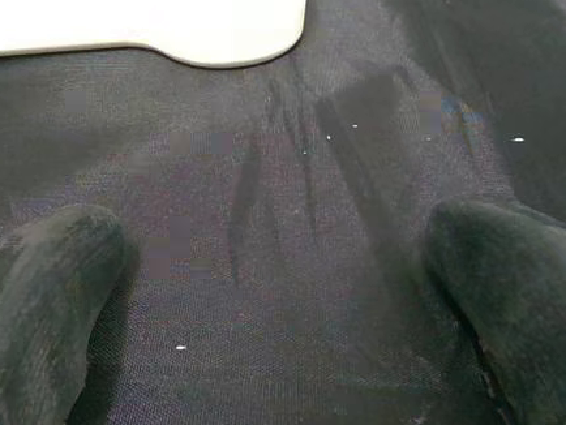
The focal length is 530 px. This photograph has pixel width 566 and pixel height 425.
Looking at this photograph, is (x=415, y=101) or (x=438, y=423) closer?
(x=438, y=423)

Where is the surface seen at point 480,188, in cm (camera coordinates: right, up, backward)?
(4.6, 0.6, -13.0)

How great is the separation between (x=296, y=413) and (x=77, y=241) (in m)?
0.047

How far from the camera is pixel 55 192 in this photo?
0.419 feet

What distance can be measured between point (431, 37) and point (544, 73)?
0.039m

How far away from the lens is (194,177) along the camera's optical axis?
5.20 inches

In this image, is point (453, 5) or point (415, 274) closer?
point (415, 274)

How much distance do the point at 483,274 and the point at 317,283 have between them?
36 millimetres

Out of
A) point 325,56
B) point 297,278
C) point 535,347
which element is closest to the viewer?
point 535,347

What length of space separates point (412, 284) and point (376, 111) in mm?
55

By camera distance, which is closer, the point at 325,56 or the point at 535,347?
the point at 535,347

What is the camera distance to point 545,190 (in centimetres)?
12.7

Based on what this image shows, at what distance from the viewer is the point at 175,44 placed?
15.5 centimetres

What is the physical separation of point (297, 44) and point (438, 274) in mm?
96

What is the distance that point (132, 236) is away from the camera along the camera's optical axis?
4.68 inches

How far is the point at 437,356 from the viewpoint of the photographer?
98 millimetres

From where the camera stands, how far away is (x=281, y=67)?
0.161 metres

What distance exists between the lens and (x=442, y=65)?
6.27 inches

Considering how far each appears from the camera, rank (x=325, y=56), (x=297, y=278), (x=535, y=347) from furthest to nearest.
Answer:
(x=325, y=56), (x=297, y=278), (x=535, y=347)

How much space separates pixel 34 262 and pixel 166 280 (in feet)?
0.142

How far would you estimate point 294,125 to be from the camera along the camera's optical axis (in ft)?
0.474

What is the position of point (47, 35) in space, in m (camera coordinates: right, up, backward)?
(-0.074, 0.056, -0.156)

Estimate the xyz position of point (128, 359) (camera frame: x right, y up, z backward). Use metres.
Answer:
(-0.028, -0.027, -0.097)
